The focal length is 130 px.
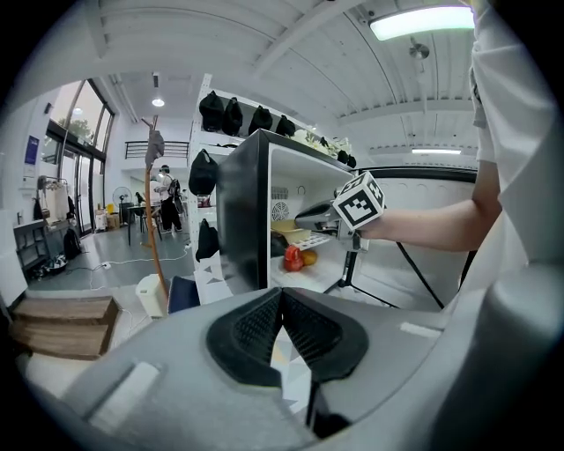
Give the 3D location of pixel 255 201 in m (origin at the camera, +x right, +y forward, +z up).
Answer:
(-0.046, 0.226, 0.039)

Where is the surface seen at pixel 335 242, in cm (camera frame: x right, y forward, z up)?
(22.3, 52.7, -8.0)

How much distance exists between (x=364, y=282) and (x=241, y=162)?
545 mm

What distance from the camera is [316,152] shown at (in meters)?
0.299

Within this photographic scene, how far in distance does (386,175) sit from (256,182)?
411 mm

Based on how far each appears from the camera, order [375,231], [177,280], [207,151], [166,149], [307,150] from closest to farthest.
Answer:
1. [375,231]
2. [307,150]
3. [177,280]
4. [207,151]
5. [166,149]

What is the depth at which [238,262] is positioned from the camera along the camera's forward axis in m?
0.336

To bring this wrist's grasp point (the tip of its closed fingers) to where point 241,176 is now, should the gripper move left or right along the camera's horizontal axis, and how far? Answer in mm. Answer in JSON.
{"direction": "left", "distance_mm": 91}

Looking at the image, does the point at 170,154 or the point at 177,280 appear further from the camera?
the point at 170,154

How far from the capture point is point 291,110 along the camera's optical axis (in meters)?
1.856

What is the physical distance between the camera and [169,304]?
0.310m

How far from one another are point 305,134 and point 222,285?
26.06 inches

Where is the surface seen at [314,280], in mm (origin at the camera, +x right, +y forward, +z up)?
(128, 493, -226)

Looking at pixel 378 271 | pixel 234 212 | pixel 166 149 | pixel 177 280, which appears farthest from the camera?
pixel 166 149

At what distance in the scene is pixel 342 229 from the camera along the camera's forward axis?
24.9 cm

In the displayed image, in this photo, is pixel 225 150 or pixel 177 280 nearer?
pixel 177 280

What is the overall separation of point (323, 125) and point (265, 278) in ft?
9.748

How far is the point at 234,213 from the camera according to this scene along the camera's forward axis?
0.315 meters

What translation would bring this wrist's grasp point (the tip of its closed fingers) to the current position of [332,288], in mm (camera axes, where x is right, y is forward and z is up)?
(209, 403, -224)

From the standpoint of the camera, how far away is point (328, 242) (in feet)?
1.821

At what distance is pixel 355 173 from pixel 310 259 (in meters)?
0.406

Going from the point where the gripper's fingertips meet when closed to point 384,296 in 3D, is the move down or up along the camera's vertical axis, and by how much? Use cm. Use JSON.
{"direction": "down", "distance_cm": 19.2}

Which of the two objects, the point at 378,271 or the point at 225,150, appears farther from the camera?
the point at 225,150

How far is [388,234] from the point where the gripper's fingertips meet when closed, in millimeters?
220

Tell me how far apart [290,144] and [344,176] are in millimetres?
291

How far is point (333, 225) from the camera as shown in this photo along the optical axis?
0.890ft

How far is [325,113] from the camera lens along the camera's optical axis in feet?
6.907
